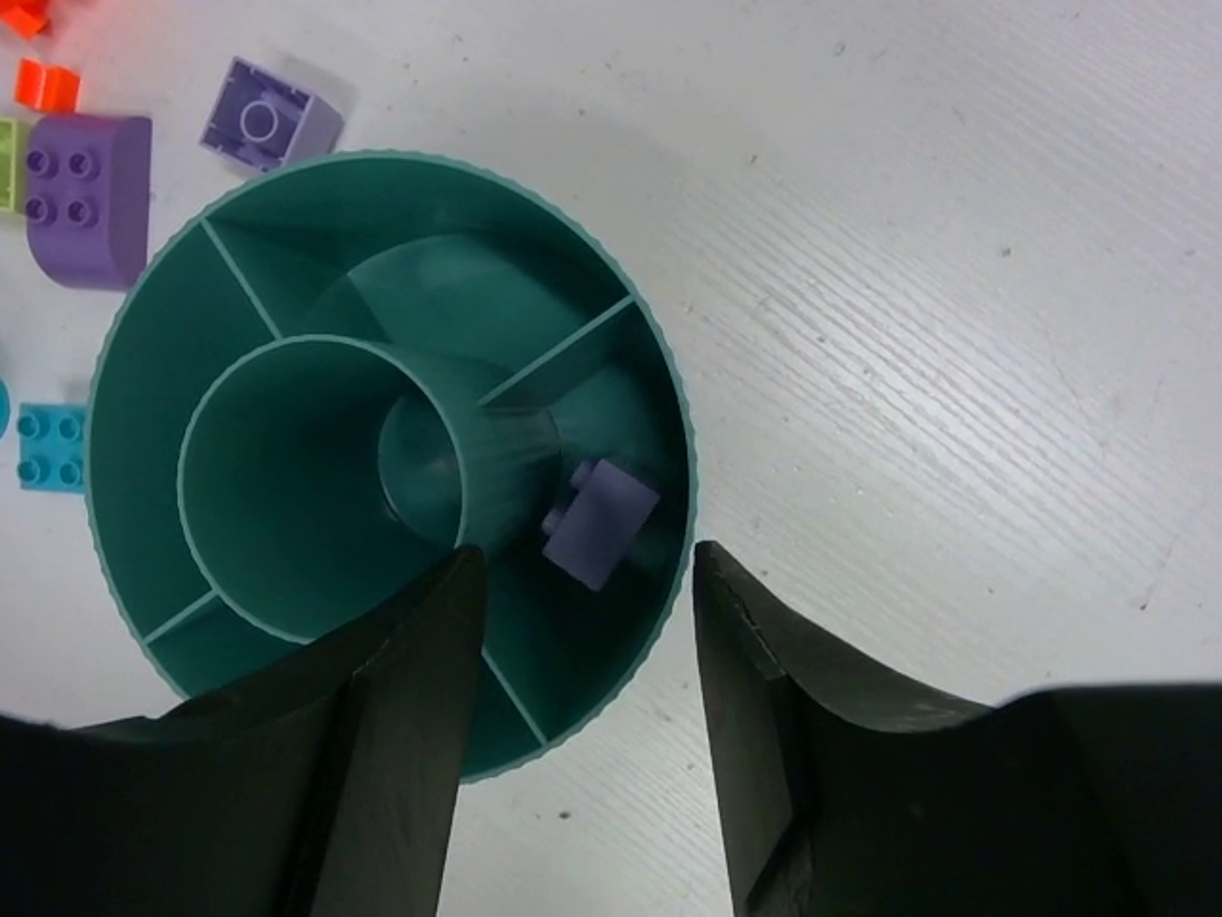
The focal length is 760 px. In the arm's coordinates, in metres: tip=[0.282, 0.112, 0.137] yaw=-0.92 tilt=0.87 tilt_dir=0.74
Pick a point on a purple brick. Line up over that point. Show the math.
Purple brick: pixel (86, 163)
Going straight down, the gripper lands at: (617, 533)
Gap right in the image ≈ -0.184 m
Gap up in the image ≈ 0.124 m
Image right, in the arm's axes = (cos(yaw), sin(yaw)) = (cos(-0.92), sin(-0.92)) = (0.606, -0.796)
Image up, in the arm's axes = (-sin(yaw), cos(yaw)) = (0.796, 0.606)
Move = gap right × image right + gap up × image up = -0.184 × (0.606, -0.796) + 0.124 × (0.796, 0.606) = (-0.013, 0.222) m
New position = tip + move = (0.282, 0.112) + (-0.013, 0.222) = (0.269, 0.334) m
Length of the move = √((-0.013)² + 0.222²) = 0.222 m
Lined up before moving (within 0.02 m)? 0.222 ≥ 0.02, so no
